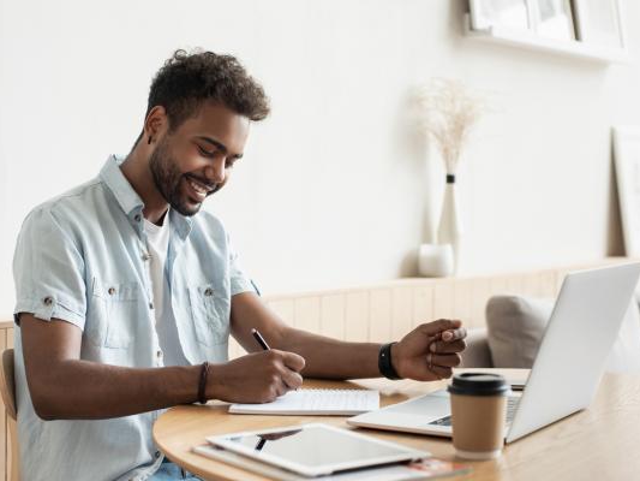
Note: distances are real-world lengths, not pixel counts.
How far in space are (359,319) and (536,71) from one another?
1.53m

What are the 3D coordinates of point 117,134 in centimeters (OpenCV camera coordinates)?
(-52, -27, 240)

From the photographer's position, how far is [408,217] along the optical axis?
10.7 ft

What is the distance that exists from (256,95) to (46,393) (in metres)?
0.70

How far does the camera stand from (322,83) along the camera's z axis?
294cm

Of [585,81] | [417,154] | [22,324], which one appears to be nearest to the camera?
[22,324]

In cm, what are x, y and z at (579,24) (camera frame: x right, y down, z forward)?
(109, -91, 395)

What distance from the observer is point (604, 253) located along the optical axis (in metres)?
4.40

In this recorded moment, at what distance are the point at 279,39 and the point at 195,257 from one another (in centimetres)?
105

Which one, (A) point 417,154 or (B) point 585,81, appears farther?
(B) point 585,81

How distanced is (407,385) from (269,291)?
1077 mm

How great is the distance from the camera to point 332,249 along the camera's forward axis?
117 inches

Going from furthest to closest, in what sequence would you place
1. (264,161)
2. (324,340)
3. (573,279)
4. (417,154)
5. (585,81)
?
(585,81) → (417,154) → (264,161) → (324,340) → (573,279)

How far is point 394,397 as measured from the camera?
5.32 ft

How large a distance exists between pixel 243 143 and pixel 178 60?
0.71ft

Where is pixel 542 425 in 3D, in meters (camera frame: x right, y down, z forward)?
(0.33, 0.28, 1.40)

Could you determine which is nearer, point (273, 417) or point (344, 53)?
point (273, 417)

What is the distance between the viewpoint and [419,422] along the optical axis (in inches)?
54.4

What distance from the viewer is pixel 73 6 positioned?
90.3 inches

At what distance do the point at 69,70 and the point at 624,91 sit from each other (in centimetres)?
303

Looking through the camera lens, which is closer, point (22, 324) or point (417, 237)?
point (22, 324)

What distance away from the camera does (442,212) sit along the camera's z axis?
332cm

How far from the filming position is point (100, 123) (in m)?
2.36
